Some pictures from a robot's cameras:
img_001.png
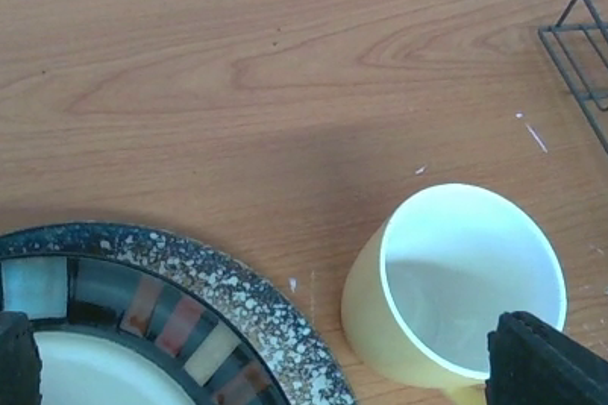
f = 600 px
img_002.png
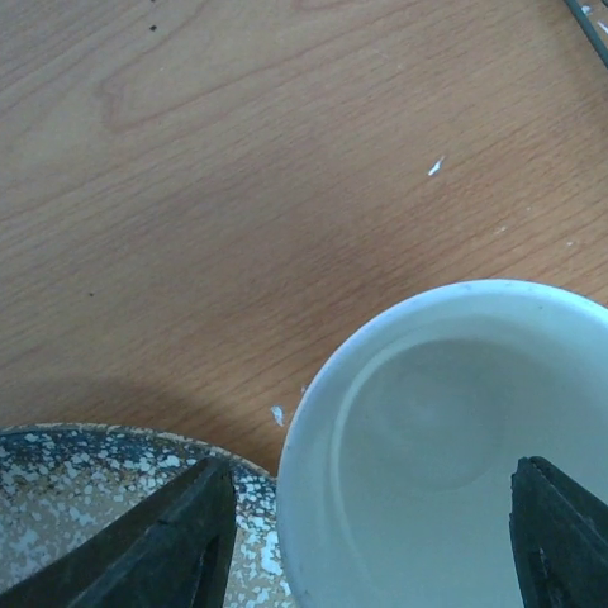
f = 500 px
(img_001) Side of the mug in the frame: right.
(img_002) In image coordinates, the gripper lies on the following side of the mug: left.
